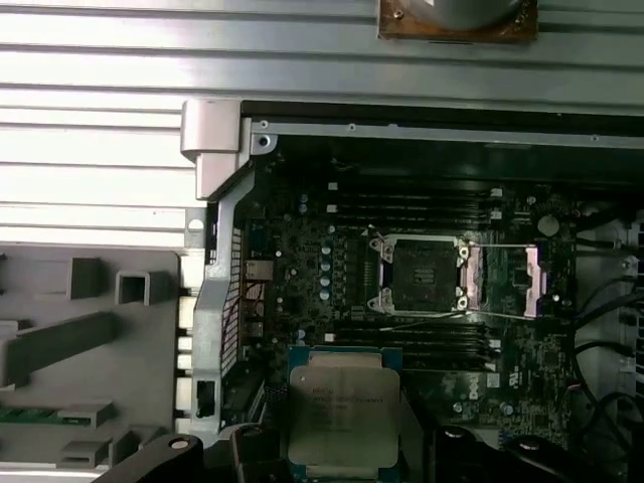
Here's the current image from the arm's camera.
### How far away from the viewer does the socket at (422, 275) sit?
Options: 36.8 cm | 79.4 cm
36.8 cm

### Tell which is farther away: the cpu at (342, 417) or the spot at (129, 135).
Options: the cpu at (342, 417) | the spot at (129, 135)
the spot at (129, 135)

### Report the point-to-point distance between the cpu at (342, 417) and the socket at (422, 275).
Options: 23.6 cm | 3.3 cm | 6.4 cm | 12.3 cm
23.6 cm

